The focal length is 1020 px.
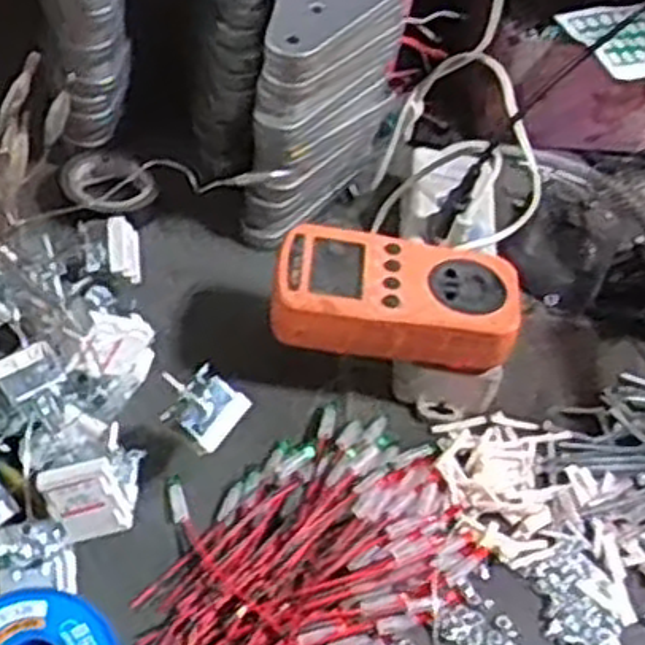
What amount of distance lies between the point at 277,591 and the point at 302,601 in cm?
1.3

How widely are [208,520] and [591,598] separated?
0.625 ft

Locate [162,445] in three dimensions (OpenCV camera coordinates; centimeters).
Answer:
(-8.2, 6.3, 52.1)

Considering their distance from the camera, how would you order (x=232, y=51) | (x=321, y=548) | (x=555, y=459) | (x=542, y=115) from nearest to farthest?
(x=321, y=548), (x=555, y=459), (x=232, y=51), (x=542, y=115)

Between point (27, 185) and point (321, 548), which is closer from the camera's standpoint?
point (321, 548)

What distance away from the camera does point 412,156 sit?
68.7 centimetres

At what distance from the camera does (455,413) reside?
56.7 cm

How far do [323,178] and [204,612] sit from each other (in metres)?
0.293

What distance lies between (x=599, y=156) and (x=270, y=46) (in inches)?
11.99

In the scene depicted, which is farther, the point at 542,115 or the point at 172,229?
the point at 542,115

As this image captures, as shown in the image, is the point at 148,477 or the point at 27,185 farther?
the point at 27,185

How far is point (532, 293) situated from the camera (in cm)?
66.2

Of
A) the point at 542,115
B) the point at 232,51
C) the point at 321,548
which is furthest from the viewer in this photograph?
the point at 542,115

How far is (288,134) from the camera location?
0.592m

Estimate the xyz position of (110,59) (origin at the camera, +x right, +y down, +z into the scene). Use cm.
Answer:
(-13.0, -16.1, 62.5)

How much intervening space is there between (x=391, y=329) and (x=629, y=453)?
0.150 meters

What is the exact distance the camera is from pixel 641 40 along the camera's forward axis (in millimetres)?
718

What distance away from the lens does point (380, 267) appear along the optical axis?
1.801ft

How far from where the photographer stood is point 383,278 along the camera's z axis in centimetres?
54.2

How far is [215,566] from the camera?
0.479 meters

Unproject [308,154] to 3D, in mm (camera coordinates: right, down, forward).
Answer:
(-8, -100, 616)

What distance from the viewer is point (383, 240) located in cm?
56.7

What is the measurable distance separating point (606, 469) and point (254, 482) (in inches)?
7.45
